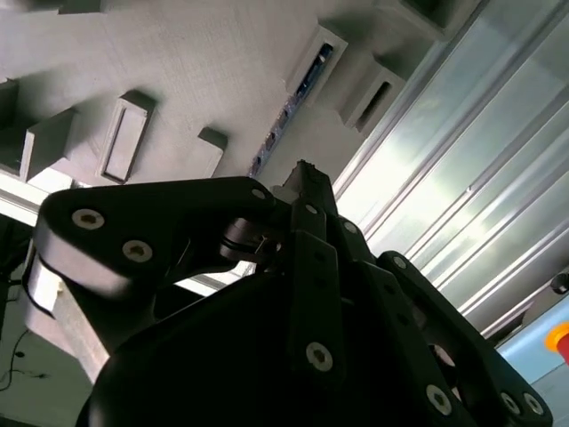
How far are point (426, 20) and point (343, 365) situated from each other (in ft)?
0.48

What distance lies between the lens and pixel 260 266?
0.11 metres

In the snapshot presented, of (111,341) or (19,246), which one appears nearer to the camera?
(111,341)

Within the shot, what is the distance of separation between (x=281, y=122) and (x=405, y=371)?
0.15m

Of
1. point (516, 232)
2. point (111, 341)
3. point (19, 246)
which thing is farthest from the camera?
point (19, 246)

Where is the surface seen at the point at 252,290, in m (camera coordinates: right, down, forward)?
(-0.007, 0.019, 0.085)

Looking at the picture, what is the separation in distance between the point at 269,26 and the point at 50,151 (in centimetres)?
14.4

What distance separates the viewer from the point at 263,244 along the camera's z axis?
0.375ft

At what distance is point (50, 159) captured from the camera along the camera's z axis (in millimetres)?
207

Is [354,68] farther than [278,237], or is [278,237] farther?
[354,68]

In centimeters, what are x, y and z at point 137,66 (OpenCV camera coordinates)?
(-8.1, -8.0, 19.5)

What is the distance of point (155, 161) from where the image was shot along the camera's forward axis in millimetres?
226

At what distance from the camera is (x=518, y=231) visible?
0.26m

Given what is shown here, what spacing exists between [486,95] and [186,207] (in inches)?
7.73

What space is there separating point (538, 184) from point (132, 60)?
0.881ft

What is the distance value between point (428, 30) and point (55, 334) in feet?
0.56

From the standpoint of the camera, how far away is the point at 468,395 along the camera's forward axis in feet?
0.29

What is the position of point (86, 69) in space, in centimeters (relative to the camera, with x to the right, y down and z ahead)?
(-11.1, -7.9, 19.6)

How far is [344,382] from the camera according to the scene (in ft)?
0.23

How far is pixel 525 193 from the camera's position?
0.789 feet

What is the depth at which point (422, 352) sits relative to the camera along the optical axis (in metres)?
0.08

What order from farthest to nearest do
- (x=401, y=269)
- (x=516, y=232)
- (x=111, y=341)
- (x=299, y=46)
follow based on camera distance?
(x=516, y=232) > (x=299, y=46) > (x=401, y=269) > (x=111, y=341)
